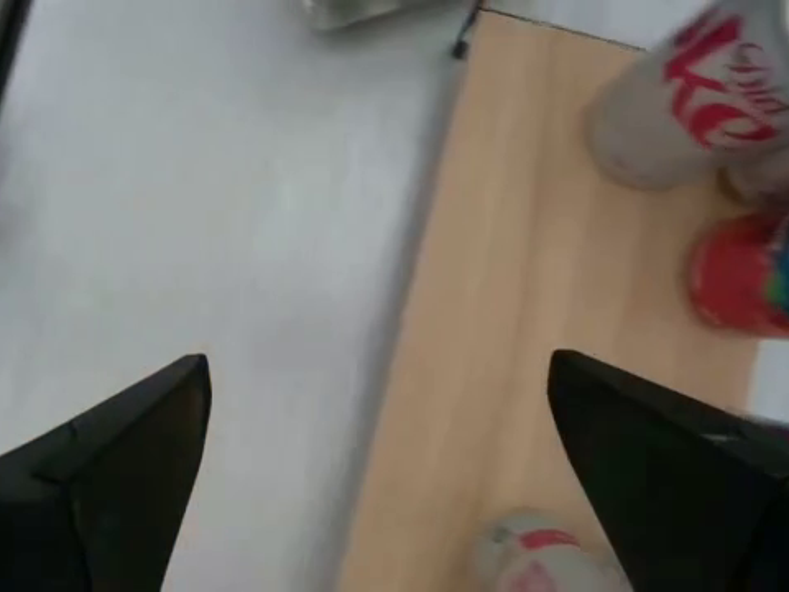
[request] How far is the red can near [775, 260] from my fingertips?
[reply] 0.224 metres
